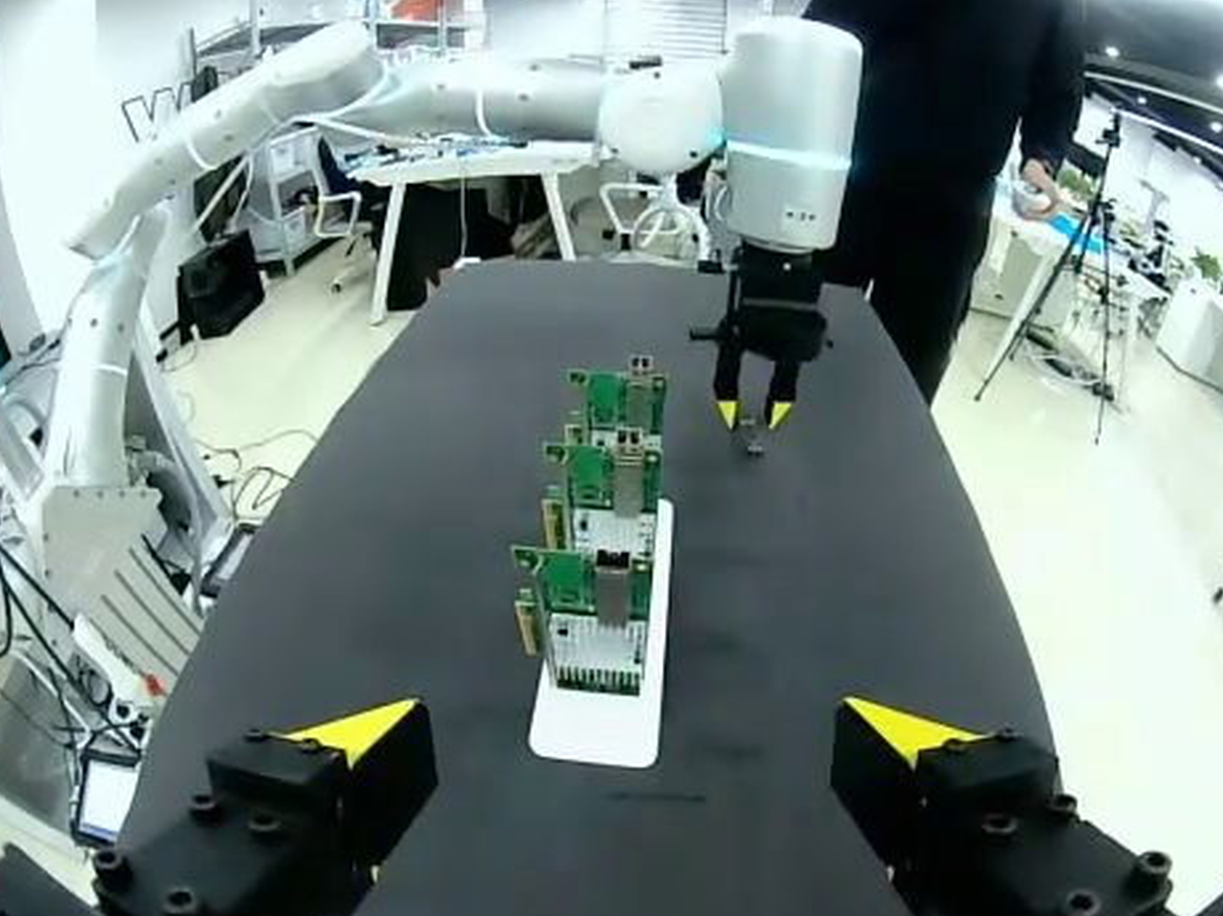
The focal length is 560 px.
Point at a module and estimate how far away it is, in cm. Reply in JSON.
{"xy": [582, 609], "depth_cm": 26.4}
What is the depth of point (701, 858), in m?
0.278
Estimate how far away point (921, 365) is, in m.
1.085
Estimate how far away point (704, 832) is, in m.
0.290
